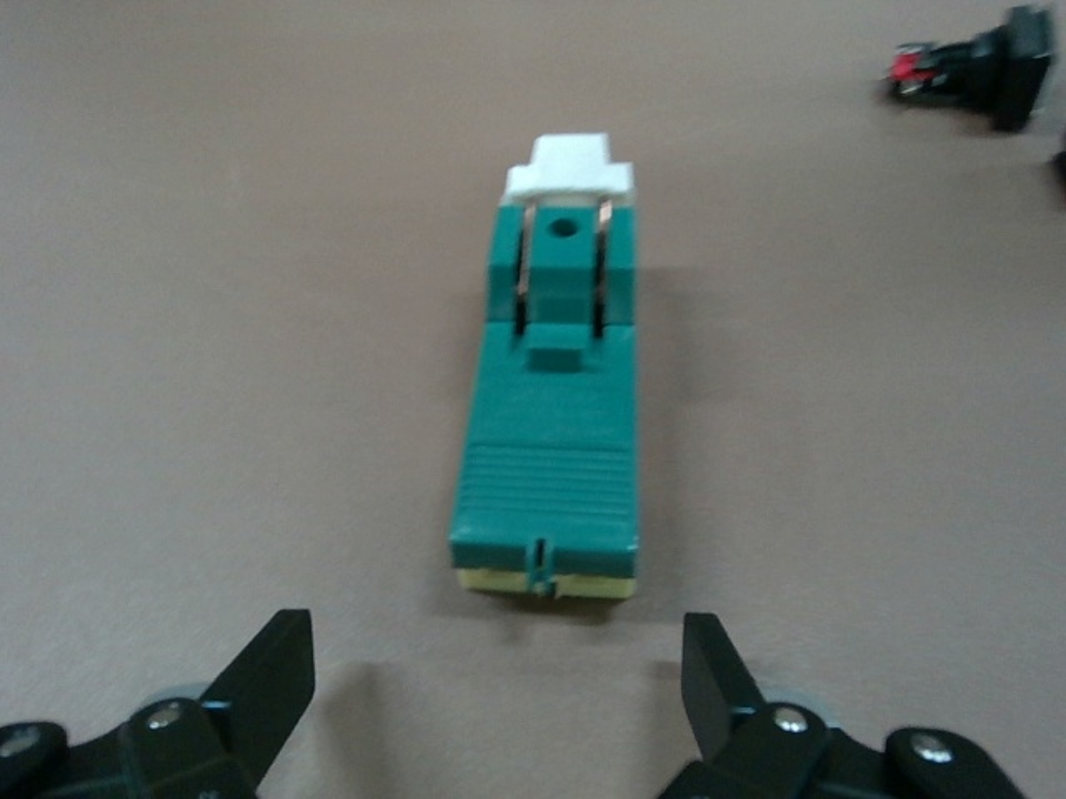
[request] What's the grasp width for the load switch in inches? Return JSON.
[reply] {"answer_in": 1.7}
